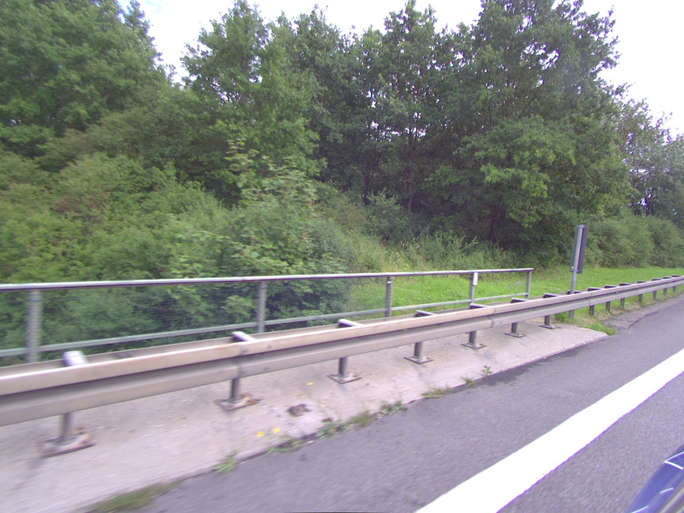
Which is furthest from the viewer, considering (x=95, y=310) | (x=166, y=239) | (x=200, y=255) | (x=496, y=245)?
(x=496, y=245)

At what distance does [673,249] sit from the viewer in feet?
130

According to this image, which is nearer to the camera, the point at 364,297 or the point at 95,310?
the point at 95,310

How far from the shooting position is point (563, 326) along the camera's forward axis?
8207 mm

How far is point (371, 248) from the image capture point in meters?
16.8

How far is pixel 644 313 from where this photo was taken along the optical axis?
37.0 feet

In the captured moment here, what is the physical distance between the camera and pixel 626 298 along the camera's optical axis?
39.0 feet

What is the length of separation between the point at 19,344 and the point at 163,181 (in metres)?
6.60

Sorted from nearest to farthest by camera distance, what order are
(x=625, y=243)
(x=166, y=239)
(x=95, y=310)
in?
(x=95, y=310), (x=166, y=239), (x=625, y=243)

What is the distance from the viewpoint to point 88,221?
12.9 m

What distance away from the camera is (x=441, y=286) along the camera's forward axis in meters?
12.4

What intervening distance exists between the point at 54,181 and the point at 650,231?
42.9m

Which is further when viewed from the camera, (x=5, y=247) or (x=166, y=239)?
(x=5, y=247)

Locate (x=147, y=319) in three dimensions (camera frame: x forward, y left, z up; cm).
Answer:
(978, 450, -140)

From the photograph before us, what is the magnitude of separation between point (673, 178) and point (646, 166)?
41.3 feet

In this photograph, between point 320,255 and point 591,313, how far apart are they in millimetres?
6628

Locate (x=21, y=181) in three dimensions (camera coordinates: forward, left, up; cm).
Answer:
(1483, 1134, 255)

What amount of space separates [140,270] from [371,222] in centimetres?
1305

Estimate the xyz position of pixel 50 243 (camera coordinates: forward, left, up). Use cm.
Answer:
(1085, 752, 33)

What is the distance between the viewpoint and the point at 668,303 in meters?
13.3

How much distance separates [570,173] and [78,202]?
840 inches

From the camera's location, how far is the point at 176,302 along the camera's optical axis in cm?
775

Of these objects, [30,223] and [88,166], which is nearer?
[30,223]
